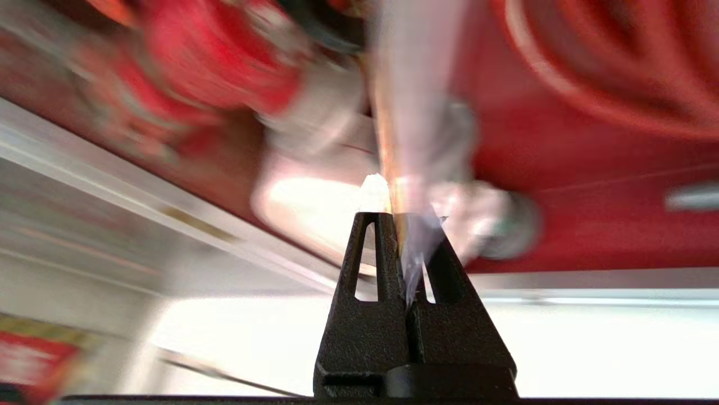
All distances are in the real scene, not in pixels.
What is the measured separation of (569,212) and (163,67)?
490mm

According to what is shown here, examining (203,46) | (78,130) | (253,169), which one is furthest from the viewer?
(253,169)

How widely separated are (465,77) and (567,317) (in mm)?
288

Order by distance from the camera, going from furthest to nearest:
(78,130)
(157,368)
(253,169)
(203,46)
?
(157,368), (253,169), (78,130), (203,46)

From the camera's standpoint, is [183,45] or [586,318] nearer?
[183,45]

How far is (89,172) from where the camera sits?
31.4cm

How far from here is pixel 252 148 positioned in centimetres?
45.6

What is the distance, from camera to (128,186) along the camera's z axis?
33.3cm

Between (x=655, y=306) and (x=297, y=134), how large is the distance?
389 mm

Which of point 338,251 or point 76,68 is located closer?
point 76,68

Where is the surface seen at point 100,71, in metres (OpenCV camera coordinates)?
(-0.212, -0.108, 0.292)

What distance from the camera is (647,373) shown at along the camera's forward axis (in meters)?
0.344

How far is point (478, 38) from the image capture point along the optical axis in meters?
0.306

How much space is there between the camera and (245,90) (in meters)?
0.253

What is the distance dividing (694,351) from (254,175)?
482 millimetres

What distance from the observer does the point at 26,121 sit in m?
0.284

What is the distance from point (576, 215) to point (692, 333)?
179 millimetres

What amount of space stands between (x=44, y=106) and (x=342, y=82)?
246 mm

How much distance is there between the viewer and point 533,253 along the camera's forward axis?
0.494m

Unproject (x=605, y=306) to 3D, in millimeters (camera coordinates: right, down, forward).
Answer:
(262, 110, 390)

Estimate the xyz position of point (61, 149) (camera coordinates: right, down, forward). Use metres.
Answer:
(-0.250, -0.045, 0.299)

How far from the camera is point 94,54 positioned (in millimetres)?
292

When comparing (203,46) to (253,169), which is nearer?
(203,46)
